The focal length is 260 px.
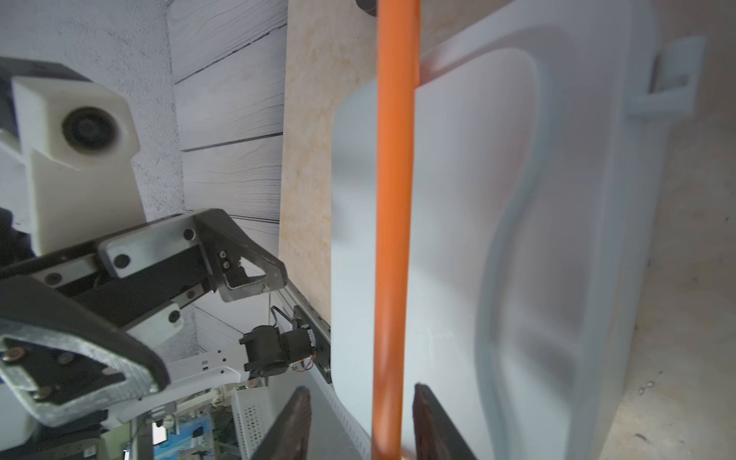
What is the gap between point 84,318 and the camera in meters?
0.096

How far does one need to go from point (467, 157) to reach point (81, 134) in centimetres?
16.9

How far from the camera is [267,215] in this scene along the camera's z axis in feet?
2.377

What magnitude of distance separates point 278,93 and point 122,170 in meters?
0.560

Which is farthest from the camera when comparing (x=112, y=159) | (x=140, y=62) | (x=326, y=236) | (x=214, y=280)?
(x=140, y=62)

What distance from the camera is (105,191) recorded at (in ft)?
0.462

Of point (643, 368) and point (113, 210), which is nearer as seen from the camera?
point (113, 210)

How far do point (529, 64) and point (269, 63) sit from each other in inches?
27.02

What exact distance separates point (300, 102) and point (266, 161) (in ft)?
0.655

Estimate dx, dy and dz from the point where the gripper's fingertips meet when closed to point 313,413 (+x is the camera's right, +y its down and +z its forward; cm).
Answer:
(-11.8, 32.8, 50.2)

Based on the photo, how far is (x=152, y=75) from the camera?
794 millimetres

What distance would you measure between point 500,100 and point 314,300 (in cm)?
54.1

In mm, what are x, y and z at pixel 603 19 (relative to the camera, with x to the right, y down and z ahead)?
(69, -59, 75)

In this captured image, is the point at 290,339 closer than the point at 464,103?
No

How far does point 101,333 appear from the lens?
96 millimetres

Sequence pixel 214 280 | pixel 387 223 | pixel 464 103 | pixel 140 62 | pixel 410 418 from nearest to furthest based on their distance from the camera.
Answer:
pixel 387 223 → pixel 464 103 → pixel 410 418 → pixel 214 280 → pixel 140 62

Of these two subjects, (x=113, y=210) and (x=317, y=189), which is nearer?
(x=113, y=210)

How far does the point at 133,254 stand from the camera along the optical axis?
0.146 metres

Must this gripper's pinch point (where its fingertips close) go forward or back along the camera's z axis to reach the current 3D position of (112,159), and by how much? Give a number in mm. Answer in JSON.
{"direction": "forward", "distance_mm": 32}

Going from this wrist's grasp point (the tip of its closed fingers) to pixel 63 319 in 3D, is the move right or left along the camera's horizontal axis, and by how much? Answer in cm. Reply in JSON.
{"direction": "left", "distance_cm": 11.1}

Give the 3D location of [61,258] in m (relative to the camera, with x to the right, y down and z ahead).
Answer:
(-0.153, 0.009, 0.130)

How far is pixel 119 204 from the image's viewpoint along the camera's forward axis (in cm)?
14.7

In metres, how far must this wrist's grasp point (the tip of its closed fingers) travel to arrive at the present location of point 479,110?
0.105

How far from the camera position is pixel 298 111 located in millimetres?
561

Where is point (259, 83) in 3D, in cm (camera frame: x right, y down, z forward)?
(-25.9, -36.1, 64.1)

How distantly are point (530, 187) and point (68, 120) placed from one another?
18.7 cm

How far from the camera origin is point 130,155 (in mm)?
133
